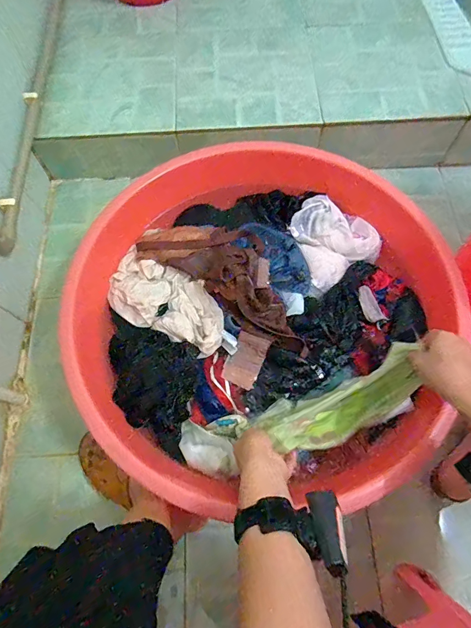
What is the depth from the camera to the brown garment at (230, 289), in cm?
60.7
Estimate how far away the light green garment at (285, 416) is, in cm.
53.3
